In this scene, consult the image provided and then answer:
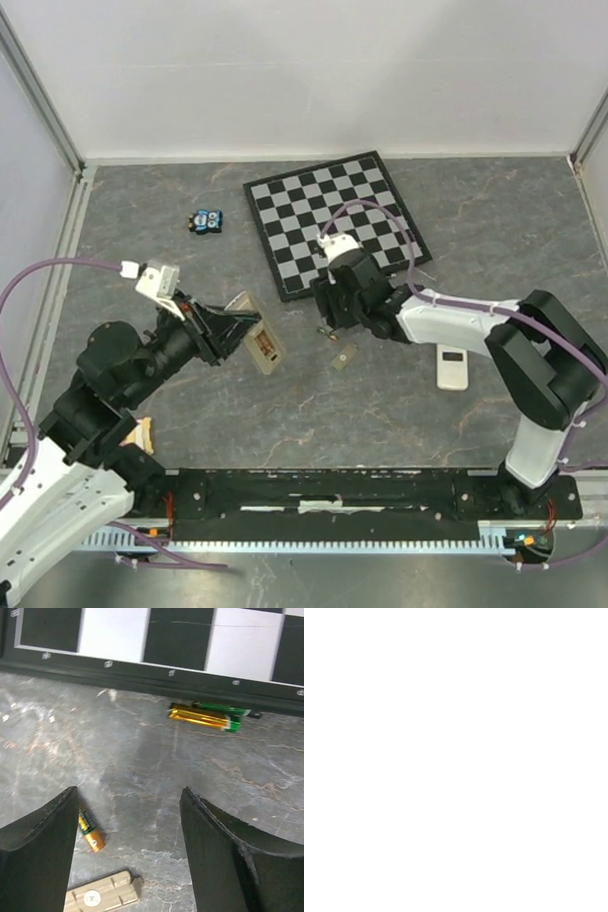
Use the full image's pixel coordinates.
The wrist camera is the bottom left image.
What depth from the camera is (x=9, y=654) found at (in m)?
0.15

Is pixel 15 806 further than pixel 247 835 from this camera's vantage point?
Yes

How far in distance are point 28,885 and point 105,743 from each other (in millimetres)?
111

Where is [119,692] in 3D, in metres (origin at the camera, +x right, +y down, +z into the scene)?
(-0.021, -0.043, 0.172)

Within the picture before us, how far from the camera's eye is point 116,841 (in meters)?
0.18

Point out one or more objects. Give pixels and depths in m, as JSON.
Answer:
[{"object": "chessboard", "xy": [112, 627], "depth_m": 0.149}]

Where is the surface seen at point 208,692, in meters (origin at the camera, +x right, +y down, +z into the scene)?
(0.031, -0.037, 0.153)

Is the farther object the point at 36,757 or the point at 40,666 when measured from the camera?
the point at 36,757

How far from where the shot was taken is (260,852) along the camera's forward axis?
63mm

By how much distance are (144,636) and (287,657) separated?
7.8 cm

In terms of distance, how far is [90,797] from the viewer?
17.9cm

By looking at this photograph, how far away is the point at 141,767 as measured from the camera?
17.7 centimetres

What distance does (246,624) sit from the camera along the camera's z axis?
0.15 meters

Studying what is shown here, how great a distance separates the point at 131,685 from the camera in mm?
153

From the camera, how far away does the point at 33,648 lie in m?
0.15

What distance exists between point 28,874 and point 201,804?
0.07m

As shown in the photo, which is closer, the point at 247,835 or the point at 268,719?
the point at 247,835
